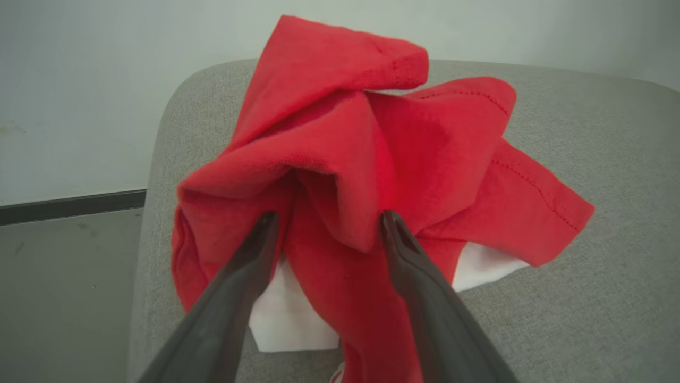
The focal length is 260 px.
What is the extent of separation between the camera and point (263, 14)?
0.308 m

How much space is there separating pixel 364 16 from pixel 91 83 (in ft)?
1.218

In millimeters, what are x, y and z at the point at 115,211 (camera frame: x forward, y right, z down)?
(478, -424, 0)

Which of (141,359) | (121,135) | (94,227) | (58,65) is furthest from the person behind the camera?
(94,227)

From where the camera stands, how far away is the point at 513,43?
0.390m

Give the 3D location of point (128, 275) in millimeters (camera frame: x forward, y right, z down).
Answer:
(426, -355, 107)

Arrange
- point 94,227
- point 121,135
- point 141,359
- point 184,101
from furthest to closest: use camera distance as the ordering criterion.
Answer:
point 94,227 → point 121,135 → point 184,101 → point 141,359

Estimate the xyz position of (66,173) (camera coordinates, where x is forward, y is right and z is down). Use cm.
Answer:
(43.4, -48.0, -6.8)

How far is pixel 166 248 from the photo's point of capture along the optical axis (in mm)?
142

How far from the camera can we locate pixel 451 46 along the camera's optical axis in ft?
1.262

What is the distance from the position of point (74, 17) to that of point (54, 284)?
1.296 feet

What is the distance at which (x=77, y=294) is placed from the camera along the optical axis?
397mm

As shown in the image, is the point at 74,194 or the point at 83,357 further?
the point at 74,194

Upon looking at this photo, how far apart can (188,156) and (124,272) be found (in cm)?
38.7

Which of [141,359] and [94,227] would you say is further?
[94,227]

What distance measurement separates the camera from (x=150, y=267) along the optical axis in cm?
13.5

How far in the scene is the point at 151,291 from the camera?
129 millimetres

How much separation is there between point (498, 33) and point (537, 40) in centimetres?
7.9

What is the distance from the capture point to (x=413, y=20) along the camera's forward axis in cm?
34.4

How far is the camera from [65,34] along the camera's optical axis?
279 millimetres

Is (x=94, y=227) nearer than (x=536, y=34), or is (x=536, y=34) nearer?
(x=536, y=34)
